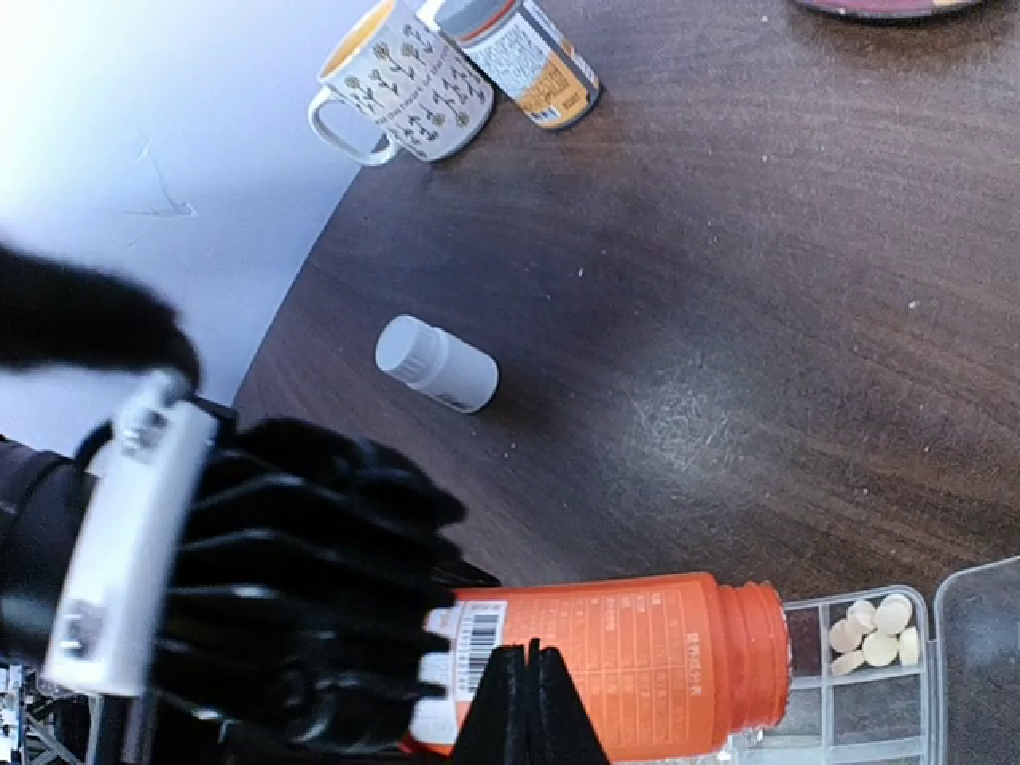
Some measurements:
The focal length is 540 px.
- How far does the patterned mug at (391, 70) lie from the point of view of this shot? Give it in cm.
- 33.3 cm.
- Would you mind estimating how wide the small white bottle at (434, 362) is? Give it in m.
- 0.030 m.
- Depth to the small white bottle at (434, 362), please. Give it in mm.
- 251 mm.
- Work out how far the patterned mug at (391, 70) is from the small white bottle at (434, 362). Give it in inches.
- 9.1 in.
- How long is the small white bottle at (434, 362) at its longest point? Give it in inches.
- 2.6 in.
